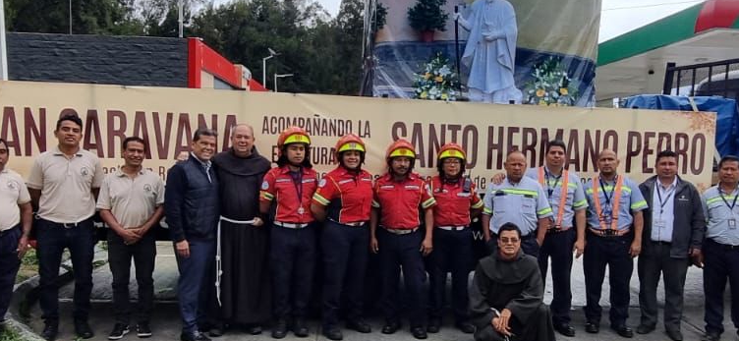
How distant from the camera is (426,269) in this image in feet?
18.4

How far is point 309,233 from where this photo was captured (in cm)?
516

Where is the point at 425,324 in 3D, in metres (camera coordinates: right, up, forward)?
(0.45, -1.25, 5.36)

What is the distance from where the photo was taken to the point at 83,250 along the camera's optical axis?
196 inches

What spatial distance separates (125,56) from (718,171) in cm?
1077

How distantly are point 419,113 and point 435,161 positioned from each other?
460mm

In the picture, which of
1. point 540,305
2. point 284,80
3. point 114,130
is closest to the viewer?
point 540,305

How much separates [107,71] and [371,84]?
24.7ft

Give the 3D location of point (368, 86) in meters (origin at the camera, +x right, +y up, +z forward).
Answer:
(-0.01, 0.95, 7.64)

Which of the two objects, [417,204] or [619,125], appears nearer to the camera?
[417,204]

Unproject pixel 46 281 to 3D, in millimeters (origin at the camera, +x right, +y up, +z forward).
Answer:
(-2400, -828, 4990)

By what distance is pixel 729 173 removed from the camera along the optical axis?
17.4 ft

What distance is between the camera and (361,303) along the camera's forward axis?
5379 millimetres

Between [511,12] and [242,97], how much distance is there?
3304mm

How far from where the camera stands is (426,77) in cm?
735

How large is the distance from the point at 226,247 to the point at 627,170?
373 cm

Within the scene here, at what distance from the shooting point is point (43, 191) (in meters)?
4.91

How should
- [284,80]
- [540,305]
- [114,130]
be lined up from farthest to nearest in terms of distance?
[284,80]
[114,130]
[540,305]

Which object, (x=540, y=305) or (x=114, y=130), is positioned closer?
(x=540, y=305)

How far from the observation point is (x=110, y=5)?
4039 cm

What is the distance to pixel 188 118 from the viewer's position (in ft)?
18.6

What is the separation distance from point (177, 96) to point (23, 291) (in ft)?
7.61
